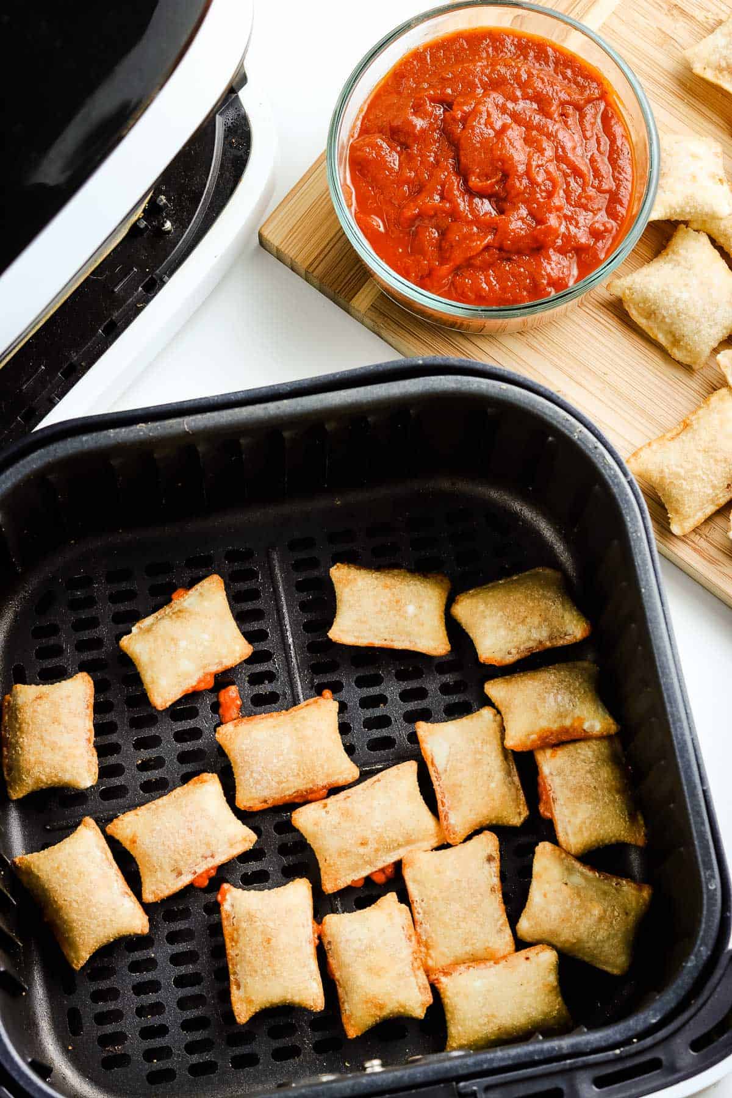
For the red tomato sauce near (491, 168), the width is 9.1 centimeters.
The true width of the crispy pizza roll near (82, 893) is 2.8 centimeters.
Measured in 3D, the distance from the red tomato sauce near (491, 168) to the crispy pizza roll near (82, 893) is 26.8 centimeters.
